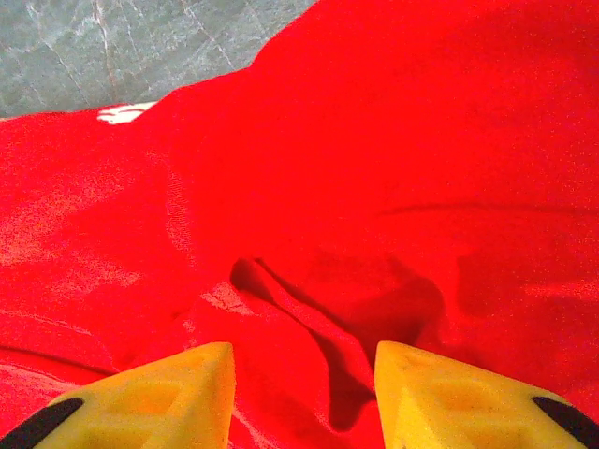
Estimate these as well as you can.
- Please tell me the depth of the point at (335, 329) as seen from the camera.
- approx. 0.12 m
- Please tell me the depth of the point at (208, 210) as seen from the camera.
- approx. 0.12 m
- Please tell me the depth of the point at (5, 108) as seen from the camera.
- approx. 0.17 m
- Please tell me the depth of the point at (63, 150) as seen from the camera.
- approx. 0.15 m
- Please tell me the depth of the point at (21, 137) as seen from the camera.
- approx. 0.15 m
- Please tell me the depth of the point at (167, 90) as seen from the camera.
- approx. 0.14 m
